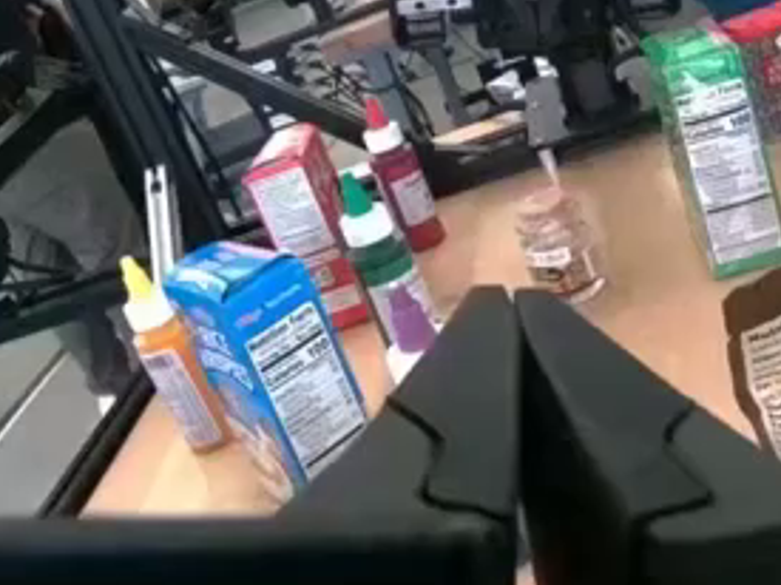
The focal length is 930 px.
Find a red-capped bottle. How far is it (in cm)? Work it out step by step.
Pixel: (407, 191)
Edge pixels: (367, 98), (429, 247)
Span in the image = √((429 − 367)² + (247 − 98)²) = 161 px
Actual span ≈ 12.0 cm
Distance from the camera = focal length × actual span / span in the image = 930 × 12.0 / 161 = 69.3 cm
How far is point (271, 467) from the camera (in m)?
0.434
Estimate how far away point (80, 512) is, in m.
0.526
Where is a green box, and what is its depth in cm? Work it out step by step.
Pixel: (697, 63)
Edge pixels: (673, 161), (758, 139)
Span in the image = √((758 − 673)² + (161 − 139)²) = 88 px
Actual span ≈ 4.4 cm
Distance from the camera = focal length × actual span / span in the image = 930 × 4.4 / 88 = 46.5 cm
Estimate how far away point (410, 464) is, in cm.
6.5
